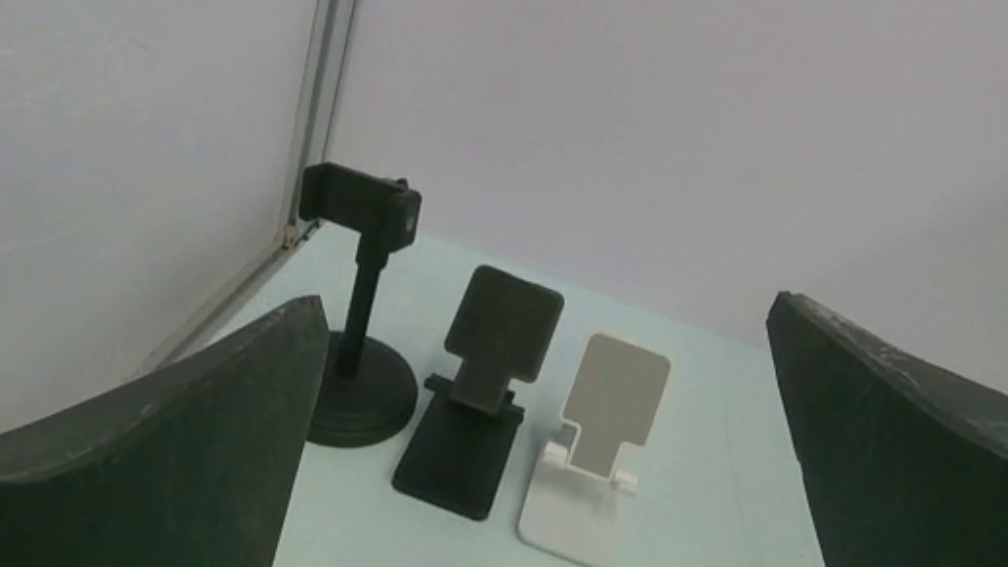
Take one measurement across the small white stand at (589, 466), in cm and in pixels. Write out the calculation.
Real size ≈ 14.6 cm
Endpoints: (560, 557), (630, 345)
Apparent size = sqrt((630 - 560)^2 + (557 - 345)^2) = 223 px
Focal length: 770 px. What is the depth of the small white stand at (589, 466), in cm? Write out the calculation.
Distance = focal length * real size / apparent size = 770 * 14.6 / 223 = 50.4 cm
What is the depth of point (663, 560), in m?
0.521
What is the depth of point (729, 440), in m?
0.654
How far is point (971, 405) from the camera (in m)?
0.087
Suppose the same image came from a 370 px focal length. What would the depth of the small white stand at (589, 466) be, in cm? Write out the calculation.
Distance = focal length * real size / apparent size = 370 * 14.6 / 223 = 24.2 cm
